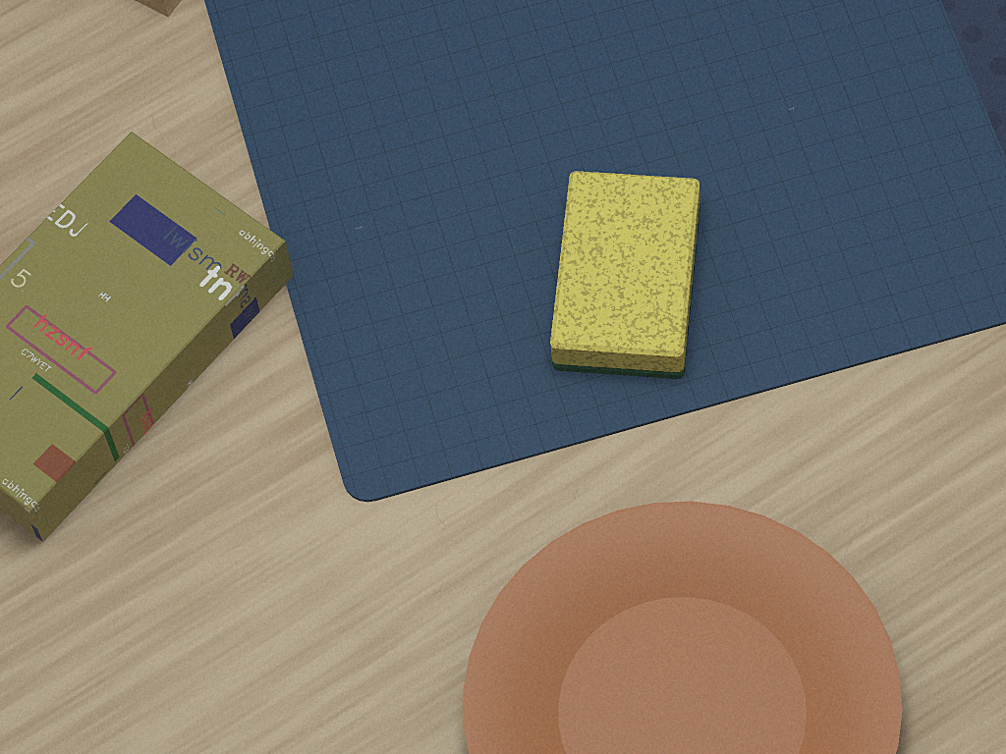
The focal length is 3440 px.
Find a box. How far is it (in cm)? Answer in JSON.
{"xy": [117, 321], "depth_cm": 161.9}
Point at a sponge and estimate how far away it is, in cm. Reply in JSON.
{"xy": [626, 275], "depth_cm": 162.5}
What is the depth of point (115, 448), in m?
1.61
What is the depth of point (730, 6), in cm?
172.0
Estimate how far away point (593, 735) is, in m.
1.55
